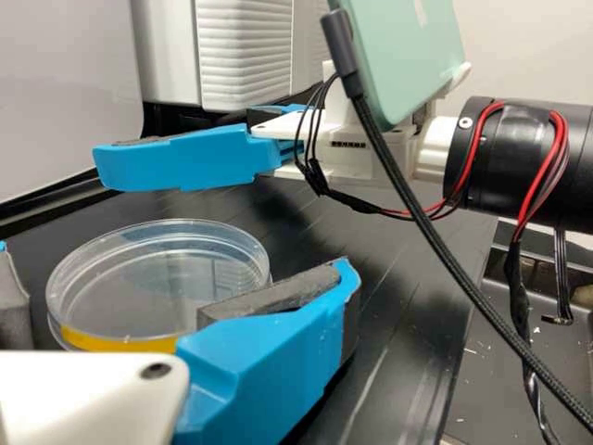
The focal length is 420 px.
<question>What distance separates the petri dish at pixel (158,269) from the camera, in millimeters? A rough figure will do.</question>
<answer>about 180 millimetres</answer>
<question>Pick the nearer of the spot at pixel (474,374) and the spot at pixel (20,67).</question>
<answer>the spot at pixel (20,67)</answer>
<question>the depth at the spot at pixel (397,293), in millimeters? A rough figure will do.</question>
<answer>about 197 millimetres</answer>
